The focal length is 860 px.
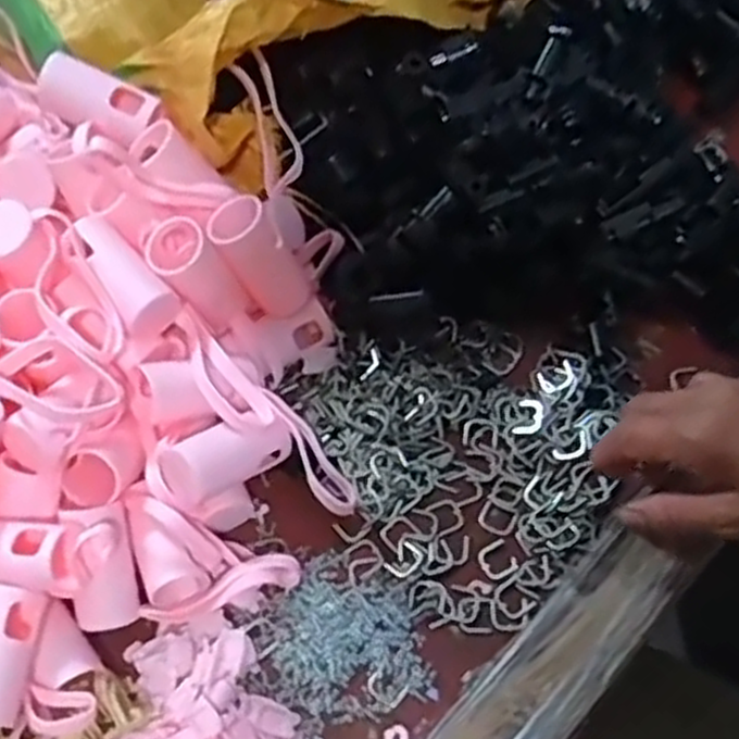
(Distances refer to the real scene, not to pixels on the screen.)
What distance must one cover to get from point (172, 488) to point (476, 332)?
0.207 metres

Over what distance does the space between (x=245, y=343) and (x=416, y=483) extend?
0.121m

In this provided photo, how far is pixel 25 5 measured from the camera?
52.0cm

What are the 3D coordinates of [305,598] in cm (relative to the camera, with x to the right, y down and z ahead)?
(-3.3, 12.0, 43.1)

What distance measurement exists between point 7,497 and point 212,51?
9.24 inches

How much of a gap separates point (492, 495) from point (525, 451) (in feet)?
0.108

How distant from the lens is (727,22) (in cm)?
61.8

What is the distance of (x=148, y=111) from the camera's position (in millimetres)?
482

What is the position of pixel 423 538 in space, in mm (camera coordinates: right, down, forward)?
(29, 93, 453)

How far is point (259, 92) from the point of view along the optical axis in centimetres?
49.0

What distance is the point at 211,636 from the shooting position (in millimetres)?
421

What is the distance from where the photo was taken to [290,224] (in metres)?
0.507

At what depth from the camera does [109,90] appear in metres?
0.480

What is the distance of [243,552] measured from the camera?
1.441 ft

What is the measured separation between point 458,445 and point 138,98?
0.255 meters

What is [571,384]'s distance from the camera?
0.494 m

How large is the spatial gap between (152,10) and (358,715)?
40.9 cm

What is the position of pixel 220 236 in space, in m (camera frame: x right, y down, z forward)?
(-0.076, -0.064, 0.450)
